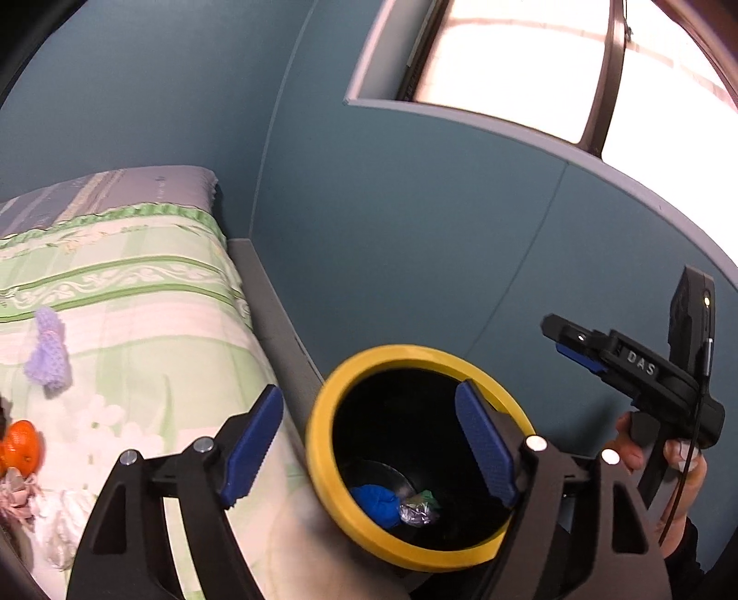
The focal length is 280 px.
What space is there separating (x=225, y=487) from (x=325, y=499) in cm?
16.3

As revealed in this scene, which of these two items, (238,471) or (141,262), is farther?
(141,262)

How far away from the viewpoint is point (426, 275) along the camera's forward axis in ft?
1.755

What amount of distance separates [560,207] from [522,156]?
0.329 feet

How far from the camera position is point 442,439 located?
387 millimetres

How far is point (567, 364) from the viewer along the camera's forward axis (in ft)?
1.074

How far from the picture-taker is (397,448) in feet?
1.408

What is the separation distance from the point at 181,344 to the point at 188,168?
126.0cm

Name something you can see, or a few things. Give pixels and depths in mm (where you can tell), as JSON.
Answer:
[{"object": "scrunched silver-and-green foil wrapper", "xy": [418, 508], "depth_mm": 352}, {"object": "teal wall", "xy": [415, 231], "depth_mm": 542}, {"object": "crumpled blue plastic wad", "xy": [376, 503], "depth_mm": 353}, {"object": "orange fruit", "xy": [21, 446]}, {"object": "pale green floral cover", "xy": [139, 323], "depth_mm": 262}]

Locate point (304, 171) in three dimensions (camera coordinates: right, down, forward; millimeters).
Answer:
(-235, -518, 925)

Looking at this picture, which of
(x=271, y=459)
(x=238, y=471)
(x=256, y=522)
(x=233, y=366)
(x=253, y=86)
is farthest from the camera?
(x=253, y=86)

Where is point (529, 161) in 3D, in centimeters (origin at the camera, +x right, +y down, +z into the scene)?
(24.0, -22.8, 32.9)

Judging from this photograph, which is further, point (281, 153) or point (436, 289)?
point (281, 153)

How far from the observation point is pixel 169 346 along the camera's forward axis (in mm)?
256

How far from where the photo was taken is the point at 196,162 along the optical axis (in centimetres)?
113.5

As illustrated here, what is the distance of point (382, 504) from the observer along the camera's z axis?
0.352 m

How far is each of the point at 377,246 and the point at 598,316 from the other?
48.2cm

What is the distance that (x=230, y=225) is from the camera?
1.488 m
